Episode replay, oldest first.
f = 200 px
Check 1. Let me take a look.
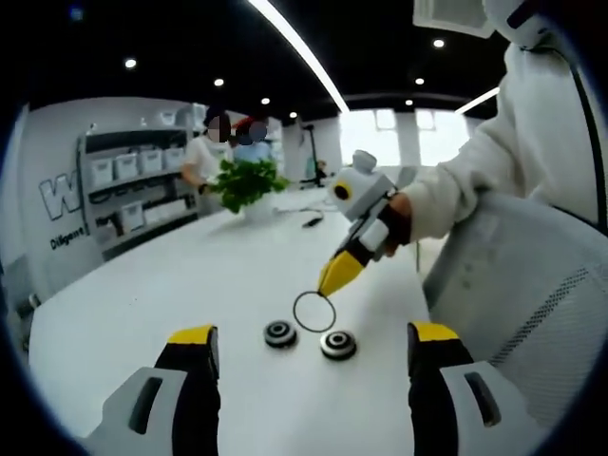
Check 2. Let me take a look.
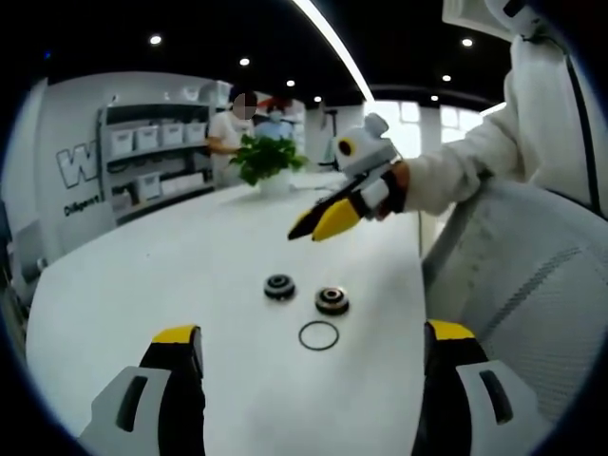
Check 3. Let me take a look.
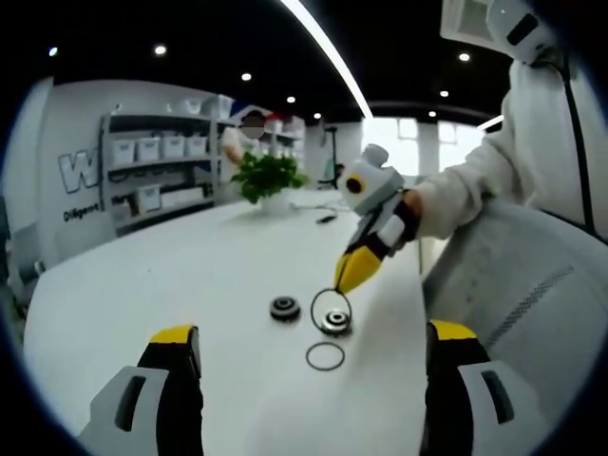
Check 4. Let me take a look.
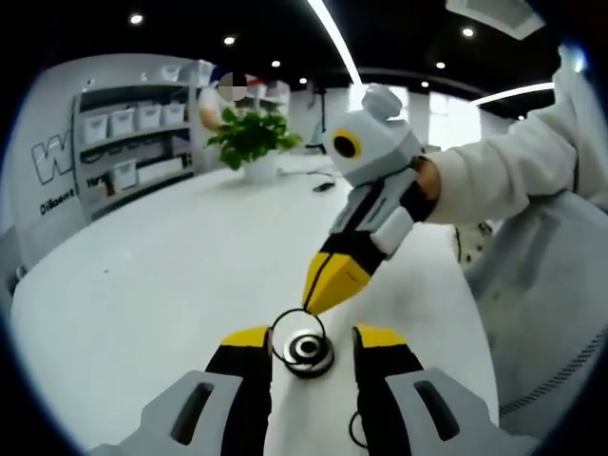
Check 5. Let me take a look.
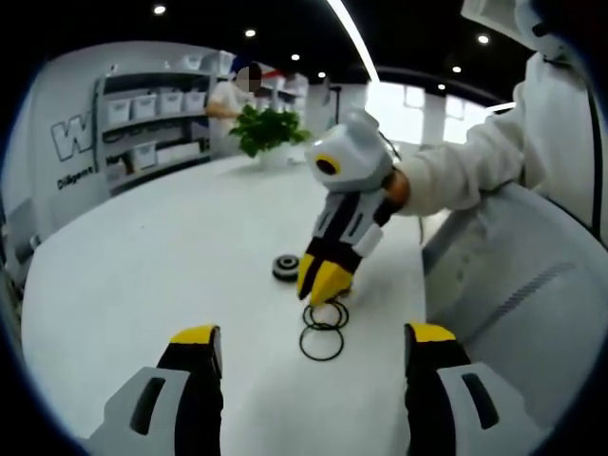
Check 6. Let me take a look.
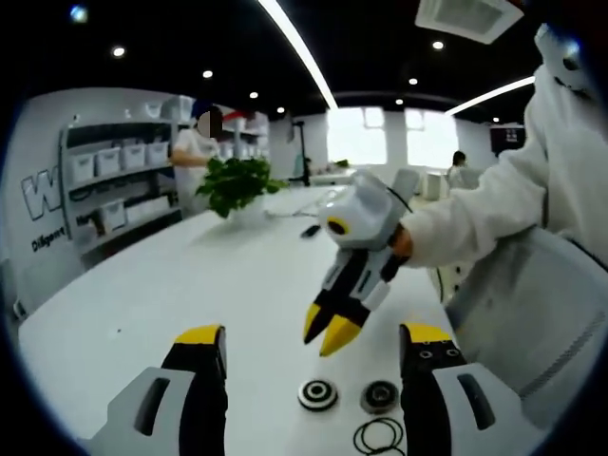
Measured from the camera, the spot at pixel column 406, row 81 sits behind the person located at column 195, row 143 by one hundred seventy-six centimetres.
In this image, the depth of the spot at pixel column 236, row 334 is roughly twenty-eight centimetres.
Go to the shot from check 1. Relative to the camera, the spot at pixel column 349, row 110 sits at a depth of four hundred sixty-four centimetres.
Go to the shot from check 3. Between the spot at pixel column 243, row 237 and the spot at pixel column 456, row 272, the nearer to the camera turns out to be the spot at pixel column 456, row 272.
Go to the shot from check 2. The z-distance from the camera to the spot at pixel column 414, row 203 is twenty-six centimetres.
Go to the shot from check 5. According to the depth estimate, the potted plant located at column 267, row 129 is seventy-six centimetres from the camera.
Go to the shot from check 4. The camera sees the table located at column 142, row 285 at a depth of twenty-two centimetres.
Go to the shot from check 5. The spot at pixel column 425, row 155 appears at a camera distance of twenty-two centimetres.
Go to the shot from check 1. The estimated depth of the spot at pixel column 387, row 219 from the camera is twenty-two centimetres.
